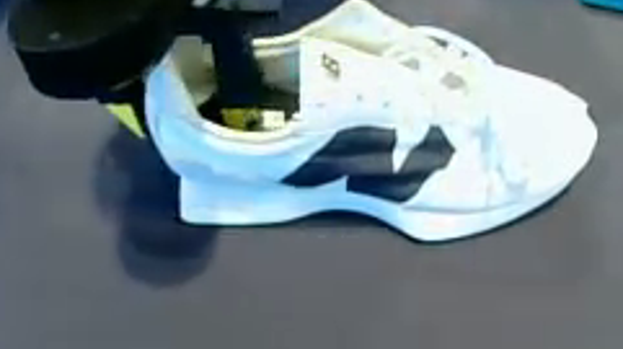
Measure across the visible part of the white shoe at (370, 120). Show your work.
Actual size ≈ 13.0 cm
Edges: (363, 219), (378, 8)
Apparent size = √((378 − 363)² + (219 − 8)²) = 212 px
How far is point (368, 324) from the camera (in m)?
0.33
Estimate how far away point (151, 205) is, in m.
0.35
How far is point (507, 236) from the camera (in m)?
0.36
